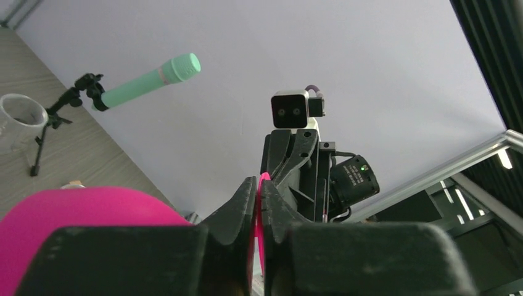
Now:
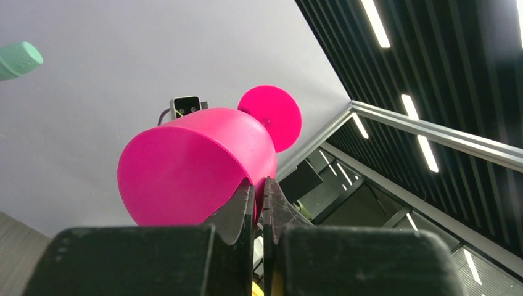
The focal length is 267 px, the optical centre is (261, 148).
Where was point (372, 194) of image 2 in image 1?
[501, 238]
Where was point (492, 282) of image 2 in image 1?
out of view
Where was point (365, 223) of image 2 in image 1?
[483, 270]
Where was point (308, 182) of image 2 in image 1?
[424, 213]
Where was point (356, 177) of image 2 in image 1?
[481, 212]
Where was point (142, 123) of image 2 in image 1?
[263, 124]
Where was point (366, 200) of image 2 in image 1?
[489, 242]
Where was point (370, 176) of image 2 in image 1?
[503, 216]
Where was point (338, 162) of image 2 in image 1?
[459, 189]
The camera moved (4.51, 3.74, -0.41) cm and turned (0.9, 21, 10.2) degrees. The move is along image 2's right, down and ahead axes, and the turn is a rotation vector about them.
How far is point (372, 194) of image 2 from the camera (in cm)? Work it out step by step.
In image 1: (501, 238)
Lens distortion: small
With the camera's turn undone = (501, 238) rotated by (-0.9, -21, -10.2) degrees = (373, 196)
Parallax in y = 196 - 194 = 2 px, too small to triangulate
Estimated depth ≈ 477.7 cm
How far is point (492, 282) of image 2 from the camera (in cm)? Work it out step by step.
In image 1: out of view, so can't triangulate
Estimated depth ≈ 298.3 cm
